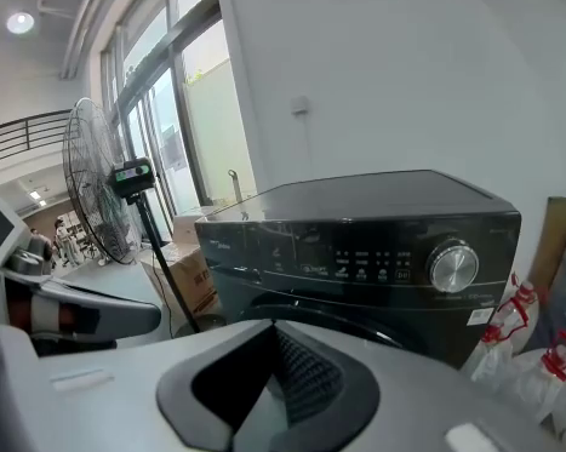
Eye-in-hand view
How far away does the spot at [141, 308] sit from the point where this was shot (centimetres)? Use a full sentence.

Seen from the camera, the spot at [141, 308] lies at a depth of 11.2 centimetres.

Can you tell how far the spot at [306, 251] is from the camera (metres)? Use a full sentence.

The camera is separated from the spot at [306, 251] by 0.265 metres.

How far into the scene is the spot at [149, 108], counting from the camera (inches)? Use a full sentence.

The depth of the spot at [149, 108] is 74.3 inches.

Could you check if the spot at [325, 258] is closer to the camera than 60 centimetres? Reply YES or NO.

YES

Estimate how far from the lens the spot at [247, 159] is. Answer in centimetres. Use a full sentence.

The depth of the spot at [247, 159] is 141.1 centimetres.

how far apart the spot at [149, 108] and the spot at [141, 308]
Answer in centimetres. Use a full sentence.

A straight line from the spot at [149, 108] to the spot at [141, 308] would be 296.3 centimetres long.

